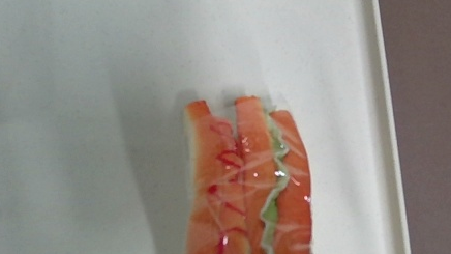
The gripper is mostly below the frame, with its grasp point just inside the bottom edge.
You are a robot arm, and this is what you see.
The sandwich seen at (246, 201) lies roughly 3 centimeters from the fingertips.
